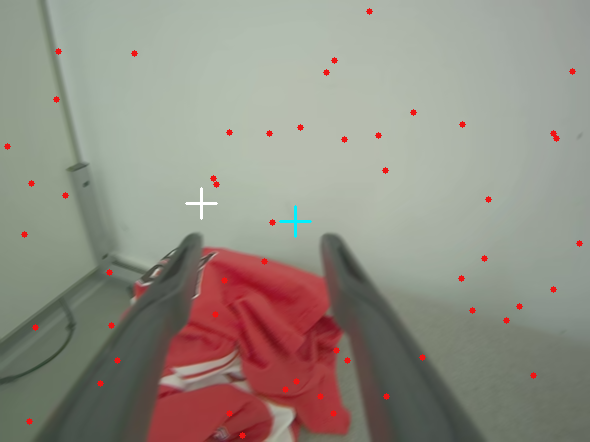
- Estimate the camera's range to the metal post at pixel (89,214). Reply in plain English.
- Close to 64.2 cm.
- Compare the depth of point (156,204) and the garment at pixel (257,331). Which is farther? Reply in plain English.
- My answer is point (156,204).
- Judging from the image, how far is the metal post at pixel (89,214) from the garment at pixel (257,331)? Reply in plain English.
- Just about 60.8 cm.
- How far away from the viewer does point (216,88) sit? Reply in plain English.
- The depth is 51.1 cm.
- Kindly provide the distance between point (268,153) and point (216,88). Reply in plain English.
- Approximately 14.2 cm.
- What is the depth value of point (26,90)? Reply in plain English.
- Approximately 47.5 cm.
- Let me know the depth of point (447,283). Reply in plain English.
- Maybe 56.1 cm.
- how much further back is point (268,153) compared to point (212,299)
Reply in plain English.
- Point (268,153) is farther by 29.0 cm.
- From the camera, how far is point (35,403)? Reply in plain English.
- I'd estimate 48.4 cm.
